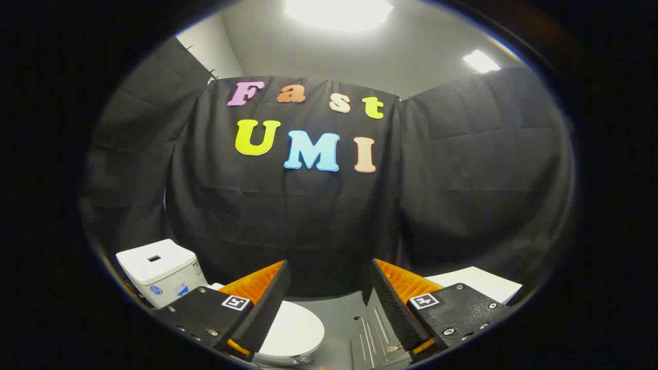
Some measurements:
What is the depth value of the surface at [356, 141]?
(1) 61.5 cm
(2) 118.0 cm

(2) 118.0 cm

What is the depth value of the surface at [357, 234]?
(1) 195.6 cm
(2) 114.2 cm

(2) 114.2 cm

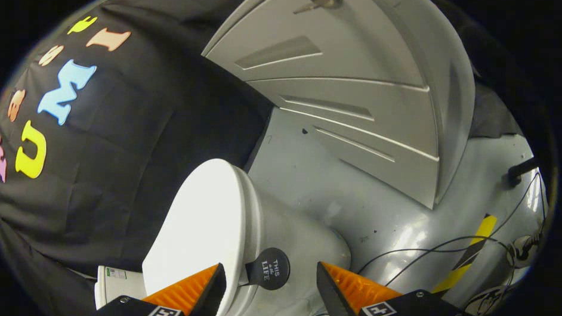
What is the depth value of the surface at [249, 281]?
(1) 28.1 cm
(2) 14.1 cm
(3) 19.9 cm

(2) 14.1 cm

What is the depth value of the surface at [405, 183]?
(1) 35.1 cm
(2) 94.6 cm
(3) 57.6 cm

(1) 35.1 cm

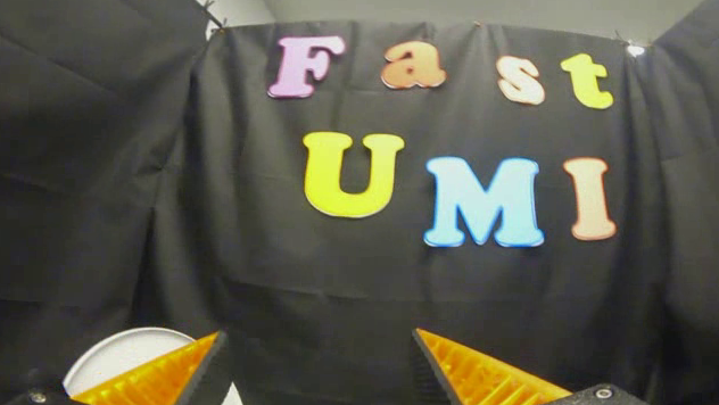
What is the depth value of the surface at [286, 320]?
(1) 101.7 cm
(2) 55.1 cm

(1) 101.7 cm

What is the depth value of the surface at [453, 209]?
(1) 108.7 cm
(2) 222.2 cm

(1) 108.7 cm

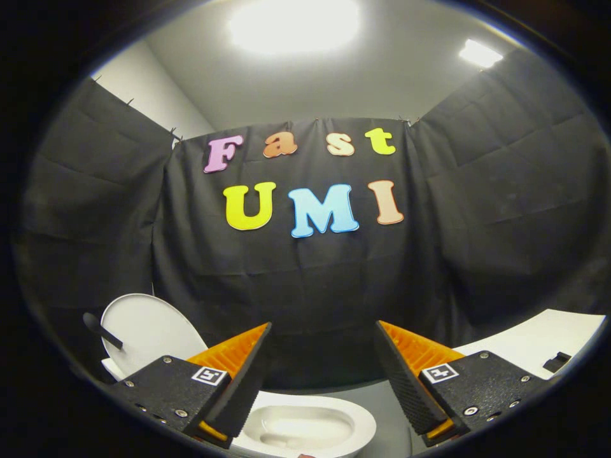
What is the depth value of the surface at [201, 205]?
(1) 54.2 cm
(2) 504.9 cm
(3) 240.0 cm
(4) 114.1 cm

(4) 114.1 cm

What is the depth value of the black cloth wall @ [323, 286]?
(1) 101.2 cm
(2) 64.2 cm
(3) 40.8 cm
(4) 159.4 cm

(1) 101.2 cm

